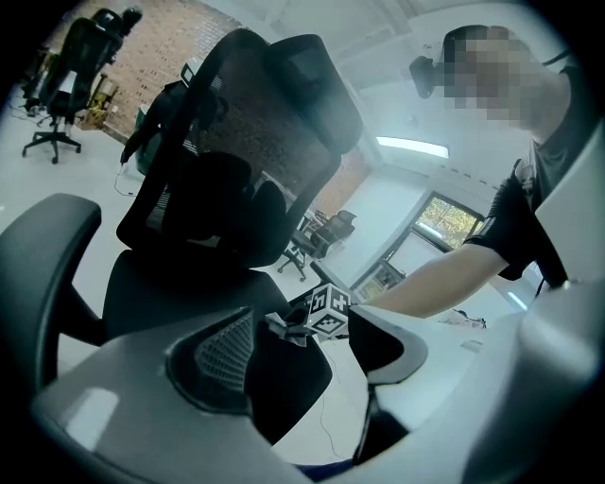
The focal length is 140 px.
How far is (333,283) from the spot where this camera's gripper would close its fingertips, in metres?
0.329

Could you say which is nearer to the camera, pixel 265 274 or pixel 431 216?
pixel 265 274

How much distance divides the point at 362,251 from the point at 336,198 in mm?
1333

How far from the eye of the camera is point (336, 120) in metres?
0.337

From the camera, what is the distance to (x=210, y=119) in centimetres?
20.9

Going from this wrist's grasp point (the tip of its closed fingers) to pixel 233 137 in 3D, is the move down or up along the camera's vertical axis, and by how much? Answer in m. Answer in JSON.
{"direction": "up", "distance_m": 0.282}

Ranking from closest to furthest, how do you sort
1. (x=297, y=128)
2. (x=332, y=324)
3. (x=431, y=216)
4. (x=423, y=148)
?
1. (x=332, y=324)
2. (x=297, y=128)
3. (x=423, y=148)
4. (x=431, y=216)

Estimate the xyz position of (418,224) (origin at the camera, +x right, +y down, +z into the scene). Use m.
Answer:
(2.090, -0.281, 2.195)

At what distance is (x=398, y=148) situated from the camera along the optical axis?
2153 mm

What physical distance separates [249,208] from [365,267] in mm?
2478

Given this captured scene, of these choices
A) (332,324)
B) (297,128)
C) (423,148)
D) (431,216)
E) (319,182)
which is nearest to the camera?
(332,324)

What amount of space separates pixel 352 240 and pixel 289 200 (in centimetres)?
246.0

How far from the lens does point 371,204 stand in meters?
2.702

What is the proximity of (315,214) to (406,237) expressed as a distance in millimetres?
1833

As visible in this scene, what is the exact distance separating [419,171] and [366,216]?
4.609 feet

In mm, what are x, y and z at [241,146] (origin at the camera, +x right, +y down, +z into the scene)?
(-143, -216, 279)

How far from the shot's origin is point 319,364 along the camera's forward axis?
1.107ft

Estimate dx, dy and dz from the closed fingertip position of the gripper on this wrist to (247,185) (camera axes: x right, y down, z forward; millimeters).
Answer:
(-150, -190, 222)

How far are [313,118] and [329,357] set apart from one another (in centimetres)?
163.3

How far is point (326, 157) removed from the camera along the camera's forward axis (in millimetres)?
449

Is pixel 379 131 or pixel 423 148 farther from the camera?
pixel 379 131

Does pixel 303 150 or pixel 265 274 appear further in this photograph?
pixel 265 274

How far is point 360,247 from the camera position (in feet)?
8.304

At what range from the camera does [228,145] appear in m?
0.260

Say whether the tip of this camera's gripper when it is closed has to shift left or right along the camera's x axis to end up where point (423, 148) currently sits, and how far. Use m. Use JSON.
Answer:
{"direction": "right", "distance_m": 1.592}

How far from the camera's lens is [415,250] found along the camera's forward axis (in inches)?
83.13

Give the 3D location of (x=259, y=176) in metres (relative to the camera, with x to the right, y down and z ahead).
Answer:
(-0.116, -0.167, 0.348)
